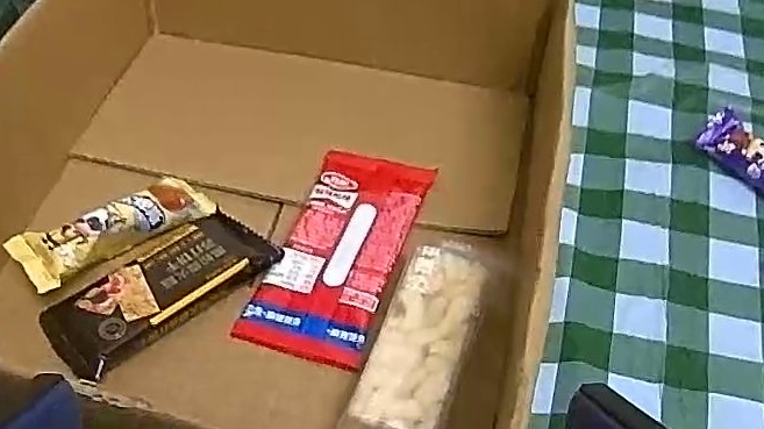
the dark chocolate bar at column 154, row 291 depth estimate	41.7 centimeters
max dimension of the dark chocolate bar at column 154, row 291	11.8 centimeters
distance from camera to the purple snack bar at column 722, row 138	53.0 centimeters
